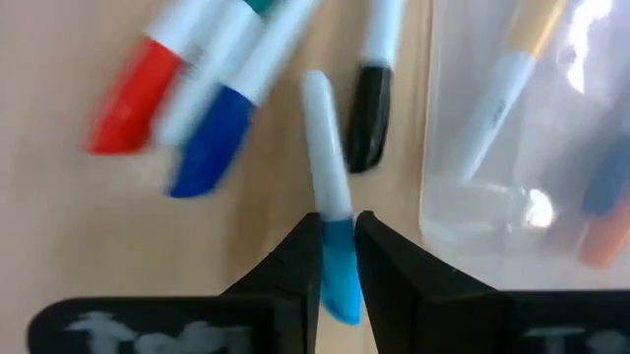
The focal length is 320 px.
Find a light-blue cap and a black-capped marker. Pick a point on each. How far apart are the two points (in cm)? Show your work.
Light-blue cap: at (340, 267), depth ≈ 10.4 cm
Black-capped marker: at (370, 124), depth ≈ 10.8 cm
Gap across the image ≈ 4.8 cm
Depth gap = 10.8 − 10.4 = 0.4 cm
Straight-line distance = √(gap across the image² + depth gap²) = √(4.8² + 0.4²) = 4.8 cm
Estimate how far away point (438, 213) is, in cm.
13.1
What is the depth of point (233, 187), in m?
0.111
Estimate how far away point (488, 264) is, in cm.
13.6
